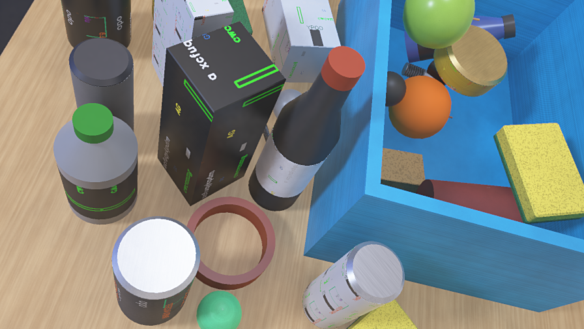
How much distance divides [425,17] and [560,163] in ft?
0.69

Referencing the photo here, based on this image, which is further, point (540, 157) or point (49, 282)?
point (540, 157)

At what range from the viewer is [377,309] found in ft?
1.63

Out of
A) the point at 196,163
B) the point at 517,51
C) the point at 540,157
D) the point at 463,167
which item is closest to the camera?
the point at 196,163

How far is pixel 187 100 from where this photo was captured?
0.40 m

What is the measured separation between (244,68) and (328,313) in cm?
23.7

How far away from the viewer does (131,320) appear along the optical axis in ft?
1.49

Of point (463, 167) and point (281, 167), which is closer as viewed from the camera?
point (281, 167)

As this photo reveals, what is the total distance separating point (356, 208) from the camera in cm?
41.9

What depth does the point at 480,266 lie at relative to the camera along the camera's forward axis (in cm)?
49.0

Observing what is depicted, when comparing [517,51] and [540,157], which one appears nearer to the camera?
[540,157]

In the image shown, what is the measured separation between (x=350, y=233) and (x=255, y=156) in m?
0.17

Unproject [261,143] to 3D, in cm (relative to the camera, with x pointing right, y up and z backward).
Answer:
(-3.7, 2.6, -59.0)

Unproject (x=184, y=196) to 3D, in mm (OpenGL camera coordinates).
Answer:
(-116, -35, -528)

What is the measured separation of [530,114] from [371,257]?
412mm

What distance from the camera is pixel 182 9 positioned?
44.3cm

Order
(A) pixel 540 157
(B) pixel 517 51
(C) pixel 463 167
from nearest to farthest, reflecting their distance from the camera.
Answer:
(A) pixel 540 157 < (C) pixel 463 167 < (B) pixel 517 51

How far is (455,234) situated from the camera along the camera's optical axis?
1.428ft

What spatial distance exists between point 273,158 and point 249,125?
0.05m

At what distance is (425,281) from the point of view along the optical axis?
551 mm

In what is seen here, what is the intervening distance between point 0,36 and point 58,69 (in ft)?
4.00

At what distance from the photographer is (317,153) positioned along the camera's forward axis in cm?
43.7

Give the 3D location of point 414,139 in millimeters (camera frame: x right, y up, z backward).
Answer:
(164, 34, -655)
